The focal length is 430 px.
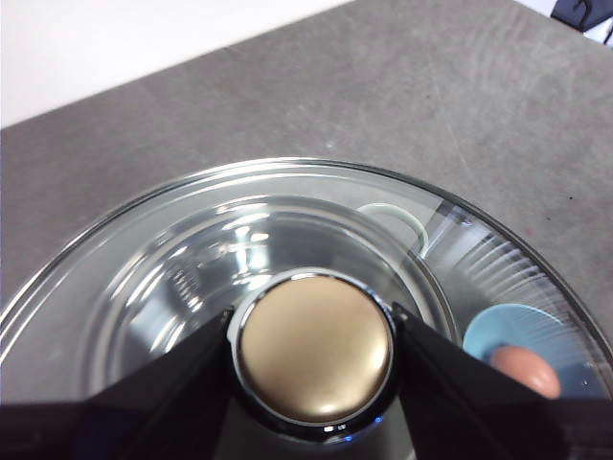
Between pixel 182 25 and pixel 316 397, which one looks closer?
pixel 316 397

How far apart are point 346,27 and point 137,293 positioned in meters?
0.701

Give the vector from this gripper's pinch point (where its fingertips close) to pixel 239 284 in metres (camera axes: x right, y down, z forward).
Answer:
(-0.033, -0.003, 0.060)

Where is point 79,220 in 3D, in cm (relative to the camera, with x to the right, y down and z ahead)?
(-26.4, -1.1, 49.2)

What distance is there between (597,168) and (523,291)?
496 mm

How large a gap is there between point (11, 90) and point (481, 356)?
24.60 inches

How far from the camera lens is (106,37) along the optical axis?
581 mm

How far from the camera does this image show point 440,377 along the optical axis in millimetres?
88

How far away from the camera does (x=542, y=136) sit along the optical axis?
0.603 m

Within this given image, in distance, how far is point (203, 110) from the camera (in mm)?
610

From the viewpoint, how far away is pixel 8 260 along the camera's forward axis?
0.461 metres

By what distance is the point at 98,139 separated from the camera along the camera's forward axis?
0.570m

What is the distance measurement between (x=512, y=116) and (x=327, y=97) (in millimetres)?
268

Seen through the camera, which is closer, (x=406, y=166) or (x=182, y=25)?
(x=406, y=166)

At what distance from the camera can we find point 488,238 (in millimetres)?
184

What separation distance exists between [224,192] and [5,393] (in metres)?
0.108

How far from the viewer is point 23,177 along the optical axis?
20.80 inches

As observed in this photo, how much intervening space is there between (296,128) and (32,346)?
481 millimetres

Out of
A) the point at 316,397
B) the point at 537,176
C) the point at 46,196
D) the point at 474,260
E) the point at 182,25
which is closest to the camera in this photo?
the point at 316,397

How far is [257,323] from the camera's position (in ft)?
0.344

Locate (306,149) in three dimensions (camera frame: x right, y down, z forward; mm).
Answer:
(-9, -106, 571)

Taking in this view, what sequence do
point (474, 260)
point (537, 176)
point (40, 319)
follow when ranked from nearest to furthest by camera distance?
point (40, 319), point (474, 260), point (537, 176)

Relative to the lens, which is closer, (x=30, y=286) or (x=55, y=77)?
(x=30, y=286)

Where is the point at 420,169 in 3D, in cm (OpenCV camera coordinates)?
(13.8, -7.9, 55.9)

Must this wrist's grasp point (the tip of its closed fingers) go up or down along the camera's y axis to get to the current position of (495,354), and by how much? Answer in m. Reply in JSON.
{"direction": "down", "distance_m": 0.083}

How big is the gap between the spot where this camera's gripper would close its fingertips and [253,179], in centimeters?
8.6

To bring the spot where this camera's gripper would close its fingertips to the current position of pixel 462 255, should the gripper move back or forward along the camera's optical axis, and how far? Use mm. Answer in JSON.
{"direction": "forward", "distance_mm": 57}
